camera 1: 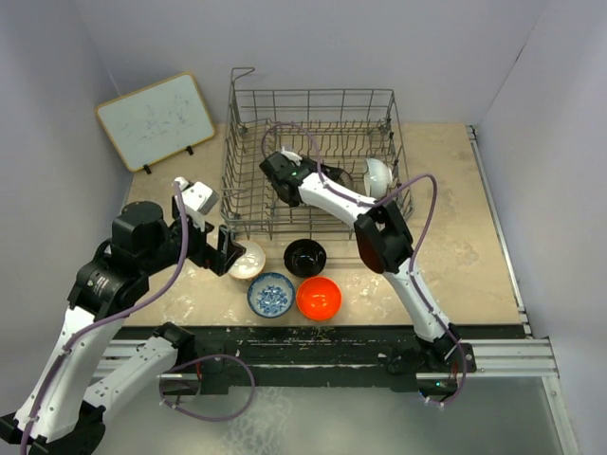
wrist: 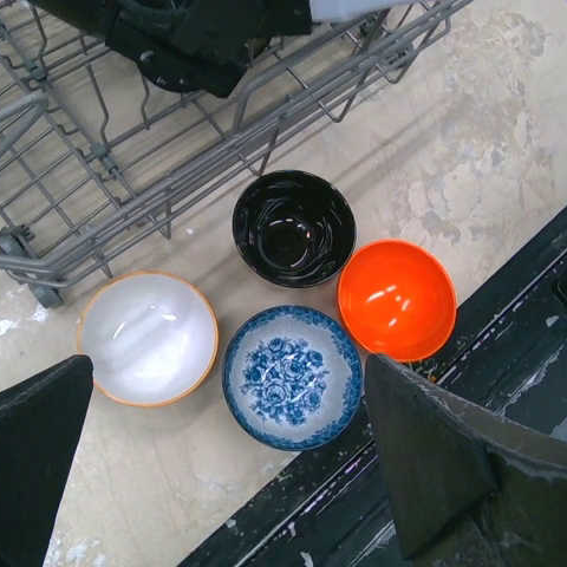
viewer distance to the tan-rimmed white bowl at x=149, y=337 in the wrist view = 16.1 inches.
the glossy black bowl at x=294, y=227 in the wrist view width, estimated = 4.4 inches.
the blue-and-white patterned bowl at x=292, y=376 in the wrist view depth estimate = 16.8 inches.
